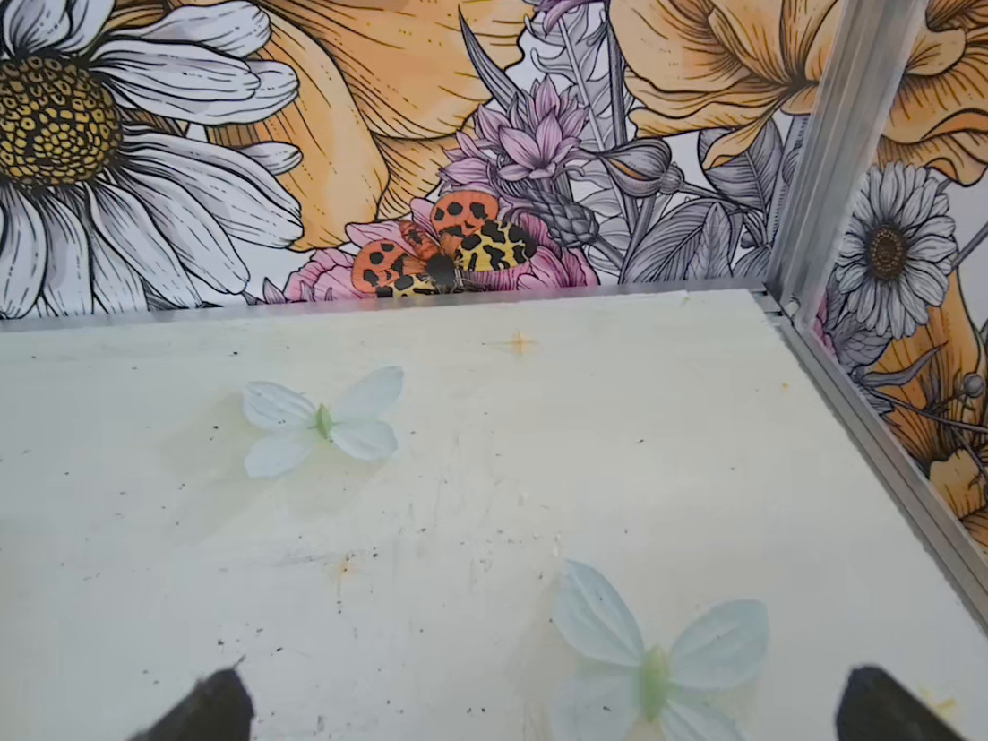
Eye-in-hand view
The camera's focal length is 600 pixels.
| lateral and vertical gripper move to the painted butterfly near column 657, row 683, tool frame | Right 5.3 cm and down 15.9 cm |
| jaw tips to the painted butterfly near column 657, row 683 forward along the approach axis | 11.8 cm |
